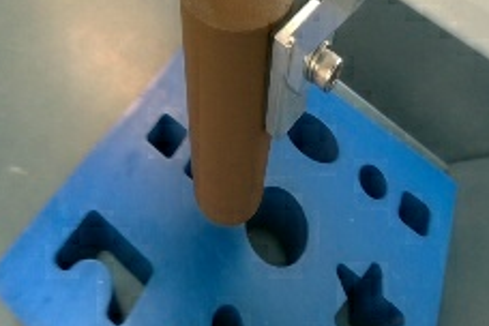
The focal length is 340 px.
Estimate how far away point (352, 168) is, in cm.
24.9
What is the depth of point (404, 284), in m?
0.215
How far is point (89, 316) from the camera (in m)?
0.179
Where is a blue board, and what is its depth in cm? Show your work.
Position in the image: (327, 303)
Edges: (36, 217), (443, 279)
Size in the image = sqrt((443 - 36)^2 + (279 - 217)^2) = 412 px
Actual size: about 26.1 cm
Depth = focal length * actual size / size in the image = 340 * 26.1 / 412 = 21.5 cm
